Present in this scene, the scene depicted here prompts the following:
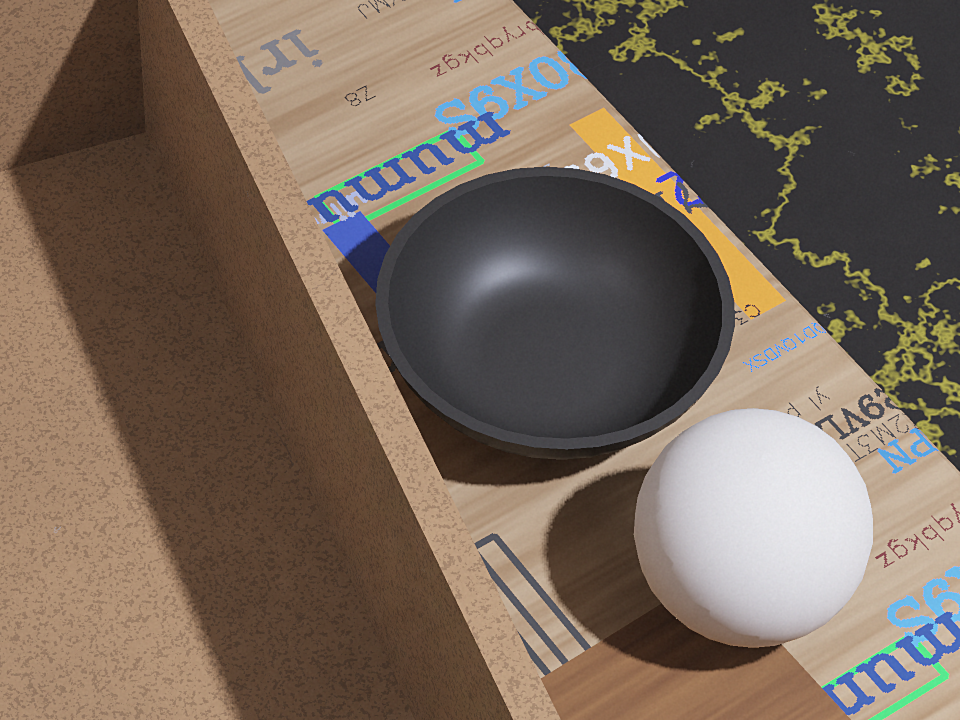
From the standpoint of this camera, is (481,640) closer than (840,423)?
Yes

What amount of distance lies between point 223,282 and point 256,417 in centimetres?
3.6

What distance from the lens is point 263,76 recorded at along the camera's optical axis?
2.562 feet

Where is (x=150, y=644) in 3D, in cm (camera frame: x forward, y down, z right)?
(67.1, 6.3, -7.3)

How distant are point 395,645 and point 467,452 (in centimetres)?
6.7

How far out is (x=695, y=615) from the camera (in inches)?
25.84

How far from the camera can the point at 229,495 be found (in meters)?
0.697

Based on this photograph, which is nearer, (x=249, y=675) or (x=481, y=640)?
(x=481, y=640)

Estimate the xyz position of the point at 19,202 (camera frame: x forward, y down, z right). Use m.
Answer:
(0.747, -0.039, -0.114)

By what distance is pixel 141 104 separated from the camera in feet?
2.476

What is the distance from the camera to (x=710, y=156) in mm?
1899

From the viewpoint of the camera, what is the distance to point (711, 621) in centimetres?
65.5

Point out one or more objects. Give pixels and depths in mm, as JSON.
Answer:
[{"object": "ball", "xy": [753, 527], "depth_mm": 643}]

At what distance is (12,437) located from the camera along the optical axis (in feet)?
2.309

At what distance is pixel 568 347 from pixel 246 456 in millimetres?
83

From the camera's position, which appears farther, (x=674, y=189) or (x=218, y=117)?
(x=674, y=189)

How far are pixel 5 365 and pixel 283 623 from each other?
0.323 feet

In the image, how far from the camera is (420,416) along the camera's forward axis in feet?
2.352
